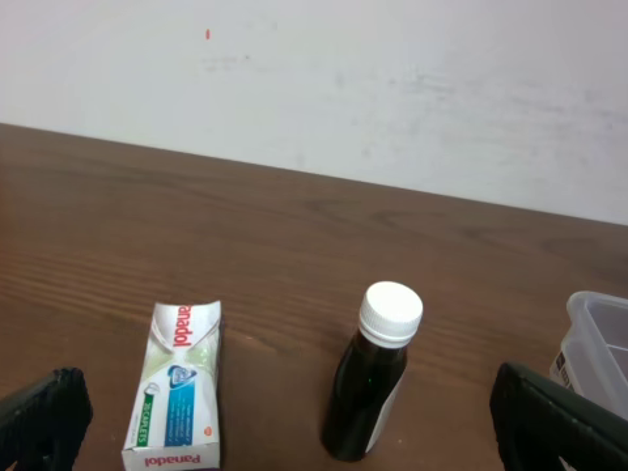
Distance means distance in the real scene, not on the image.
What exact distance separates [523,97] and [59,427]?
61.3 cm

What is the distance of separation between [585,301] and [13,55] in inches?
30.27

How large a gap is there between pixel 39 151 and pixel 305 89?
389 mm

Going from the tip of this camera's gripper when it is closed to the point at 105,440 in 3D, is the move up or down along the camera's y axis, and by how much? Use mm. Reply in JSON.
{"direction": "down", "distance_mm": 90}

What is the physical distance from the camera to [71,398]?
0.09 meters

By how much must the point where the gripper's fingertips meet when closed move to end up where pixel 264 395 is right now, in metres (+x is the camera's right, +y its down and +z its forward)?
(-0.026, 0.077, 0.198)

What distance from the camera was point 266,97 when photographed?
594 mm

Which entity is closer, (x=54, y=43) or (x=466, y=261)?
(x=466, y=261)

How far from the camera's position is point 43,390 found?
0.248 ft

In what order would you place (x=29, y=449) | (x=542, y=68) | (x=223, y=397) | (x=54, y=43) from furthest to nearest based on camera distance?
(x=54, y=43) → (x=542, y=68) → (x=223, y=397) → (x=29, y=449)

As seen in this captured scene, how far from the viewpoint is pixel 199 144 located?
25.11 inches

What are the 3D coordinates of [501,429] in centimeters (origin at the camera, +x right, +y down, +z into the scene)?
(4.1, 4.2, 9.5)

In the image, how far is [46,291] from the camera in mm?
345

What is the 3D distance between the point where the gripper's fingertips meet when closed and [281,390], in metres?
0.22

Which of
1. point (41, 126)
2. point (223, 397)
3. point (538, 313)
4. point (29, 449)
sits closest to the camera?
point (29, 449)

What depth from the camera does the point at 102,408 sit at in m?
0.26

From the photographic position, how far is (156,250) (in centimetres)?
41.6

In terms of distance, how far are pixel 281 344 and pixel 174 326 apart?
0.292 ft

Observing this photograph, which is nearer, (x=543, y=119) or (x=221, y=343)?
(x=221, y=343)

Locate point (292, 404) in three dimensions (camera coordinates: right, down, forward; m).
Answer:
(-0.015, 0.116, 0.289)

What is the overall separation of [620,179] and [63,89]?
80.6 centimetres

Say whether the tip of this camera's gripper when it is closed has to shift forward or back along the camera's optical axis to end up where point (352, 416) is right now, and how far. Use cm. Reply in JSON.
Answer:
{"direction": "forward", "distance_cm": 14.7}

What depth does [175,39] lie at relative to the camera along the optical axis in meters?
0.57

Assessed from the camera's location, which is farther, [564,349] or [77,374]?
[564,349]

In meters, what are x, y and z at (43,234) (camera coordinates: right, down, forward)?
(-0.276, -0.001, 0.412)

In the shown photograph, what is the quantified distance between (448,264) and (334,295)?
150mm

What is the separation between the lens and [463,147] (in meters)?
0.60
